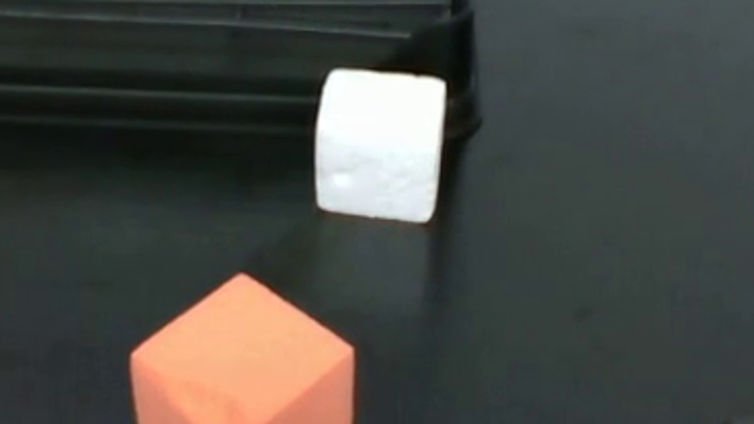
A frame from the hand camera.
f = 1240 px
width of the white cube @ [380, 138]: 3.7cm.
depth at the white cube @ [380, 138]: 35.5cm.
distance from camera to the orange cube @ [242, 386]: 27.2cm.
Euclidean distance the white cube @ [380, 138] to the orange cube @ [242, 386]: 10.7cm.
